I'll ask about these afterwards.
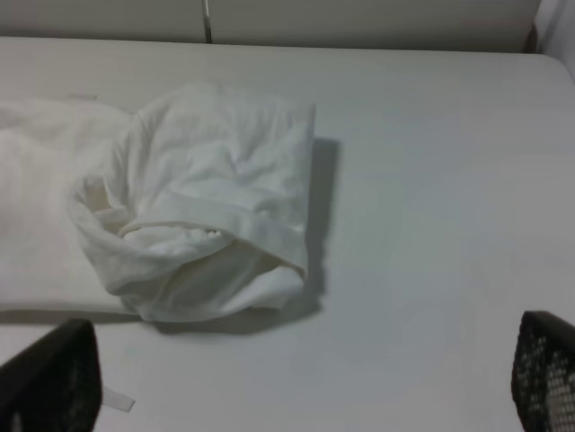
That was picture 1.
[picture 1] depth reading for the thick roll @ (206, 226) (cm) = 39.1
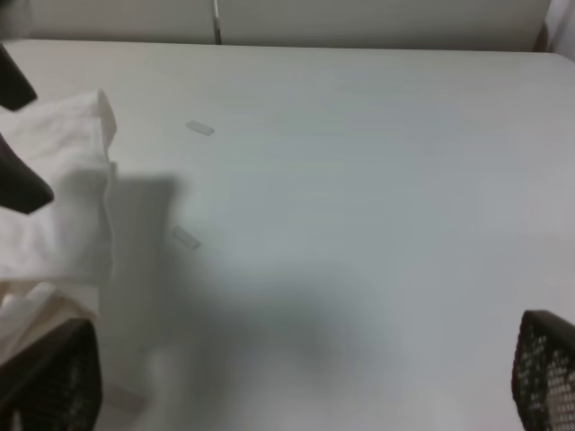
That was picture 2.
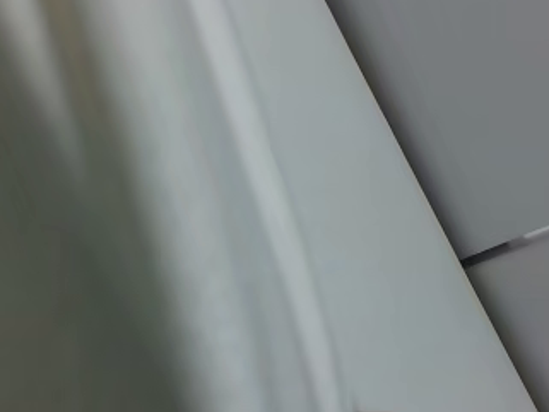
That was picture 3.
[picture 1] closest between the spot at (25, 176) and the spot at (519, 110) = spot at (25, 176)
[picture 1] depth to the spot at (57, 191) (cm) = 49.6
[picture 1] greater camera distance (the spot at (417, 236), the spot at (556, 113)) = spot at (556, 113)
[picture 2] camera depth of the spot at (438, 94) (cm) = 60.9
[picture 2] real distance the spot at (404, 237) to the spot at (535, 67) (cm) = 34.6
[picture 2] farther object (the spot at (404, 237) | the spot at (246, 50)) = spot at (246, 50)
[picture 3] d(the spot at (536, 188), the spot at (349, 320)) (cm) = 13.8
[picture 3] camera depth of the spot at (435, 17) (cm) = 64.1
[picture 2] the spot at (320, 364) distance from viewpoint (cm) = 35.5
